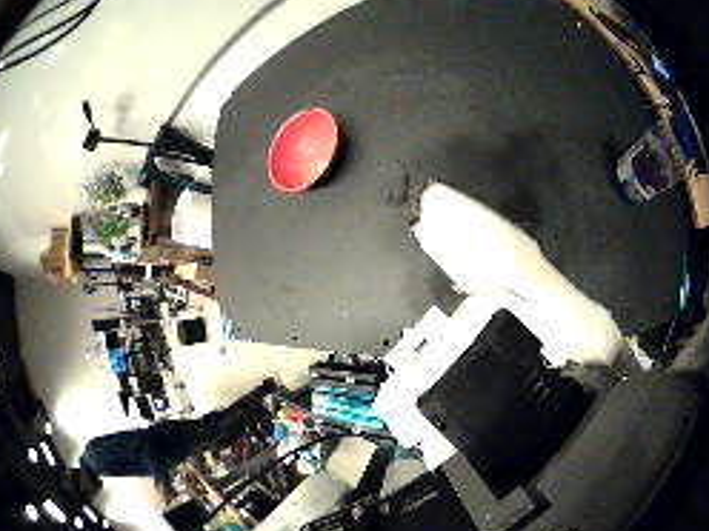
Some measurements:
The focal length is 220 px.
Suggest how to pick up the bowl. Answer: Grip it gently by the rim
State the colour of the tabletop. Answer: Dark grey
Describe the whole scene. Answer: A wide, distorted view shows a dark tabletop with a red bowl on it and a see-through container near the edge. A white, rounded robot part reaches over the table. Beyond it is a cluttered room with a green plant, shelves and various equipment.
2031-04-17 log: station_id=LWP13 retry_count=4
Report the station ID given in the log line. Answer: LWP13
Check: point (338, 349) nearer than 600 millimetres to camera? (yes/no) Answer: yes
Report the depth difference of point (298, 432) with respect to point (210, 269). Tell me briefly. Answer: Just about -422 millimetres.
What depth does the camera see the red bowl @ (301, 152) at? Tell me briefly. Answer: Maybe 423 millimetres.
